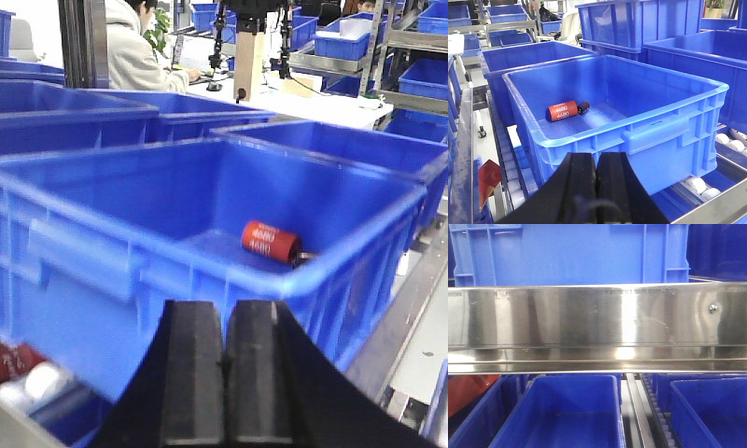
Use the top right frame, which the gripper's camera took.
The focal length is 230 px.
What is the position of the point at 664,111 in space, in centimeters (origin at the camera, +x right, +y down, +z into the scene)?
(9.9, 1.3, 31.8)

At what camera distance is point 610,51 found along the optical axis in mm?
842

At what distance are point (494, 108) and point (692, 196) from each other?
23.17 inches

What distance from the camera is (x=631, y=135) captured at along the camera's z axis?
303 mm

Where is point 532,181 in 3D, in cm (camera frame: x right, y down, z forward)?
(-11.6, 15.6, 45.8)

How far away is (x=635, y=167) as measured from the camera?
1.101ft

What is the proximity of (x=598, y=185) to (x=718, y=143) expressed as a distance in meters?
0.489

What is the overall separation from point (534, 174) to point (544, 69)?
310 mm

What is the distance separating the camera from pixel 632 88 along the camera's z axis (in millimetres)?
609

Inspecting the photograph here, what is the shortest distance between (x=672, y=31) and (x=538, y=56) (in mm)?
576

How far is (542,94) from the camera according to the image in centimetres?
67.2

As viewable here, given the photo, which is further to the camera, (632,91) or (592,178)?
(632,91)

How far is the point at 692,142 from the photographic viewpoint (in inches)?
14.87

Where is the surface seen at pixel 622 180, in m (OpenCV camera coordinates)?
(0.012, 0.030, 0.090)

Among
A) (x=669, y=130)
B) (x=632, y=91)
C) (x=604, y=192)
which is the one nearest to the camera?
(x=604, y=192)

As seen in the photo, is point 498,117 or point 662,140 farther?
point 498,117

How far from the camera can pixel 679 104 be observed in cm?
33.5

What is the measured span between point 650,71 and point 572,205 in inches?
19.14

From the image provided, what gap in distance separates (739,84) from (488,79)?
23.59 inches

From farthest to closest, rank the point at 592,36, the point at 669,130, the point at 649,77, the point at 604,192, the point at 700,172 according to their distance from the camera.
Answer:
1. the point at 592,36
2. the point at 649,77
3. the point at 700,172
4. the point at 669,130
5. the point at 604,192

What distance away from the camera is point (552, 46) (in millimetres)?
1029

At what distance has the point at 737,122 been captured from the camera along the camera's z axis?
521mm

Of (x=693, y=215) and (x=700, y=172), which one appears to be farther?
(x=700, y=172)
